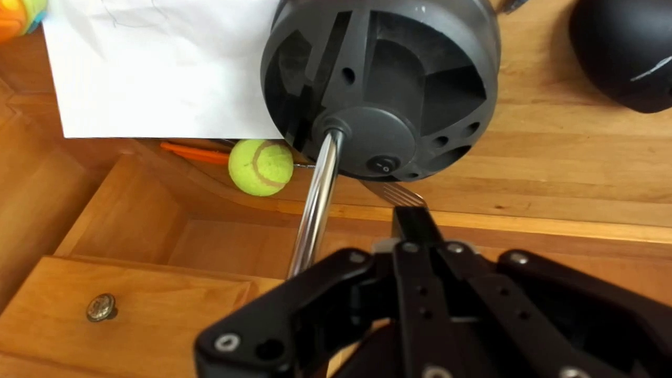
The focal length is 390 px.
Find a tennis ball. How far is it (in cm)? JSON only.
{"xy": [260, 168], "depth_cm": 35.7}
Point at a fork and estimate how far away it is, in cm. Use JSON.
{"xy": [395, 194], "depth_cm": 40.6}
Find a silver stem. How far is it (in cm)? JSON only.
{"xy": [317, 204], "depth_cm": 20.6}
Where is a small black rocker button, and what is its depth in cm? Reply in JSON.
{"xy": [383, 165], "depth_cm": 25.6}
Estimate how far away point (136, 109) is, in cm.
35.6
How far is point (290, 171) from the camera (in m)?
0.382
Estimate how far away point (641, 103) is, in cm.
26.1
